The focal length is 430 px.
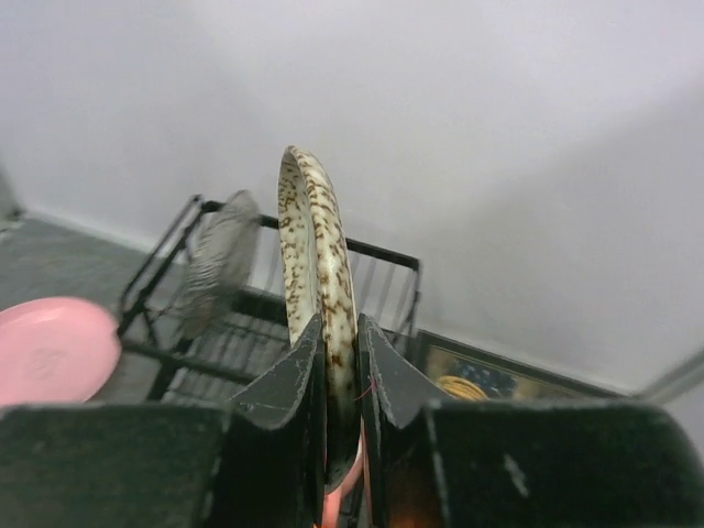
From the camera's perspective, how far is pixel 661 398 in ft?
2.354

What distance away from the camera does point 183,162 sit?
0.636 m

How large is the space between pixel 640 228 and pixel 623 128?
0.481 feet

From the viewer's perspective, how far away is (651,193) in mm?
504

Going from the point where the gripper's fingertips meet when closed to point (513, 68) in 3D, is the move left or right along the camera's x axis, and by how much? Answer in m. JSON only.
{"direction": "right", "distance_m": 0.173}

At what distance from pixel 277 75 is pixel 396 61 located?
5.65 inches

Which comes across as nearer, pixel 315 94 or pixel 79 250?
pixel 315 94

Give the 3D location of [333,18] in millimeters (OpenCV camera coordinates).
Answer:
(-17, -263, 455)

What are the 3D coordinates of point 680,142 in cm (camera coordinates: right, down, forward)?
(35.5, -13.2, 45.8)

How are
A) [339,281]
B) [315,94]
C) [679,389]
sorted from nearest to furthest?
[339,281], [315,94], [679,389]

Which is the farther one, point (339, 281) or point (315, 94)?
point (315, 94)

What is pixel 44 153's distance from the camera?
0.686 m

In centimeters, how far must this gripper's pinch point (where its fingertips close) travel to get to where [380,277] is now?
56.0

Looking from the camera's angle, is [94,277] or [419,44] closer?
[419,44]

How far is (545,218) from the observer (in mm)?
561

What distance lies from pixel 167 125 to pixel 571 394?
70.1 centimetres

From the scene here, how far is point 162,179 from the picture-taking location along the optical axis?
669 millimetres

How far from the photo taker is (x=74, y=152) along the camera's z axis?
67.0 centimetres

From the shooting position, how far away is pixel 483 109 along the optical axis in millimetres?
483

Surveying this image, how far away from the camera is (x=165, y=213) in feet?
2.354

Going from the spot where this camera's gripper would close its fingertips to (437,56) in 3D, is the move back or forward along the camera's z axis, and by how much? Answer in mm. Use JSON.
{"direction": "forward", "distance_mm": 307}

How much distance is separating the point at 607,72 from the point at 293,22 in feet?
1.088

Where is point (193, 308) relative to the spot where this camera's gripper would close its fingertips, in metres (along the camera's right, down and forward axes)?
(-0.134, 0.017, 0.221)

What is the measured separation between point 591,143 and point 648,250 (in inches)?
7.20

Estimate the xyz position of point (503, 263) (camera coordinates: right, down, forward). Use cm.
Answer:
(22.4, -0.2, 62.8)

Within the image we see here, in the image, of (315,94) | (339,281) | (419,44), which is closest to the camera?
(339,281)

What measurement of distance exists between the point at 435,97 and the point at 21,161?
683mm
